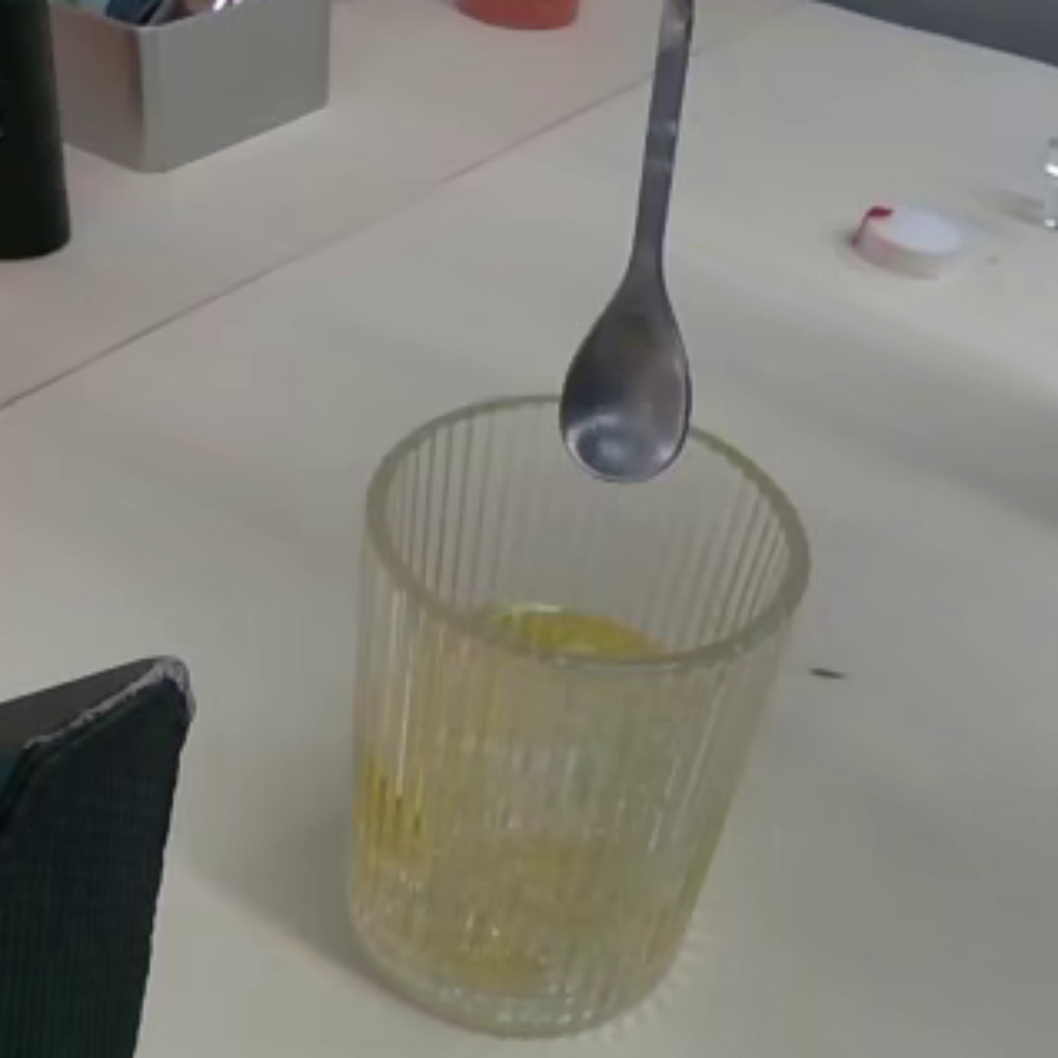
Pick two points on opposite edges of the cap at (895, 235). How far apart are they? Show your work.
Actual size: about 3.7 cm
Endpoints: (861, 224), (956, 256)
Size in pixels = sqrt((956 - 861)^2 + (256 - 224)^2) = 100 px
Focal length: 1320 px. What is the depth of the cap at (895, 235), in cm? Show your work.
Depth = focal length * actual size / size in pixels = 1320 * 3.7 / 100 = 48.8 cm
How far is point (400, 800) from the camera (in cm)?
21.9
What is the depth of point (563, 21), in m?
0.66
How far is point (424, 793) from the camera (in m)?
0.22
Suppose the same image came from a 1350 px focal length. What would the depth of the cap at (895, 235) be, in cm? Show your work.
Depth = focal length * actual size / size in pixels = 1350 * 3.7 / 100 = 50.0 cm
